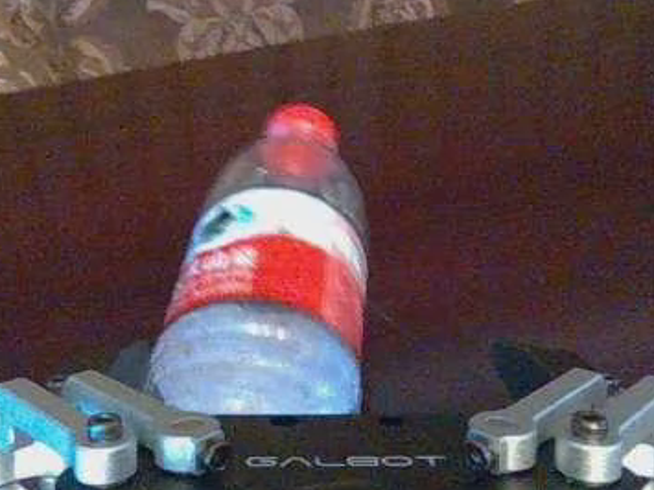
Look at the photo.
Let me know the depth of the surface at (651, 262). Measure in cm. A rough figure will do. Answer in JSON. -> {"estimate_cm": 30}
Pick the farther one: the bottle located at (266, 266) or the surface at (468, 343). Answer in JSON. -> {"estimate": "surface at (468, 343)"}
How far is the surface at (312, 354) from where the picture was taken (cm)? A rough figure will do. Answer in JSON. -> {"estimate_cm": 21}
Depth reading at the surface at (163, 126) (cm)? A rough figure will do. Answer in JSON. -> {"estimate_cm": 42}
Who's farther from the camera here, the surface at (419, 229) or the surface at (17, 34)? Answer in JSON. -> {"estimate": "surface at (17, 34)"}
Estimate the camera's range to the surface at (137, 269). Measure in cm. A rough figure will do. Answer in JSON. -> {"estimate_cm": 32}
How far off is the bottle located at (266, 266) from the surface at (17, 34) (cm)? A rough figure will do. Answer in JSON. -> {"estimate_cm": 124}
